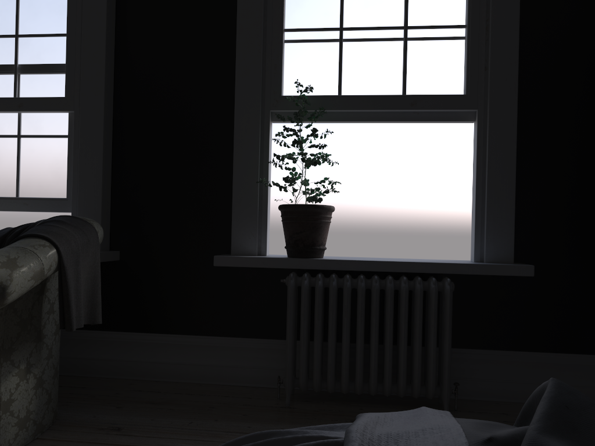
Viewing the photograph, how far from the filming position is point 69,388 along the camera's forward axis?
3421 mm

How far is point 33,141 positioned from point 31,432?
2160 mm

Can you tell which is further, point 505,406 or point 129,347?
point 129,347

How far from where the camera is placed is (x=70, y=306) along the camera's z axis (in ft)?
7.82

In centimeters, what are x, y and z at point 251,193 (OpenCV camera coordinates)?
(-31, -27, 348)

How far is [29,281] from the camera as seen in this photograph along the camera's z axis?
7.08 feet

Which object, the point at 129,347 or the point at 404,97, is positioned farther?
the point at 129,347

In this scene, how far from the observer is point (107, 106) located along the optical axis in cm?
365

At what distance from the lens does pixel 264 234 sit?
3.49m

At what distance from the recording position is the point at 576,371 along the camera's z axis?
11.0ft

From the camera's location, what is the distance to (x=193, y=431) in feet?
8.99

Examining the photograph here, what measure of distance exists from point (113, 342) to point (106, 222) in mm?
871

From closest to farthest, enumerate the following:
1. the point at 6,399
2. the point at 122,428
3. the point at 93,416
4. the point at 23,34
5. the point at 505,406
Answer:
the point at 6,399 < the point at 122,428 < the point at 93,416 < the point at 505,406 < the point at 23,34

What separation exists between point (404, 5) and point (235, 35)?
3.84 ft

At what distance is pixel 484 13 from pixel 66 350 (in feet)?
12.2

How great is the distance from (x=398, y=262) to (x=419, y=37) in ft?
4.93

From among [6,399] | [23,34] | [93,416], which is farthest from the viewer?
[23,34]

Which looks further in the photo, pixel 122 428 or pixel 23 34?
pixel 23 34

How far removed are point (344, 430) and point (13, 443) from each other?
197 centimetres

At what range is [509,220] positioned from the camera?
10.8ft

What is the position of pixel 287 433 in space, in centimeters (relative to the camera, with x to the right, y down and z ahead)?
(-2, 43, 111)

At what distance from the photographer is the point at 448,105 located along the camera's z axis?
3.36 metres

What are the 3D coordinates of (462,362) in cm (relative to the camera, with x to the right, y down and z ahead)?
(110, 86, 343)
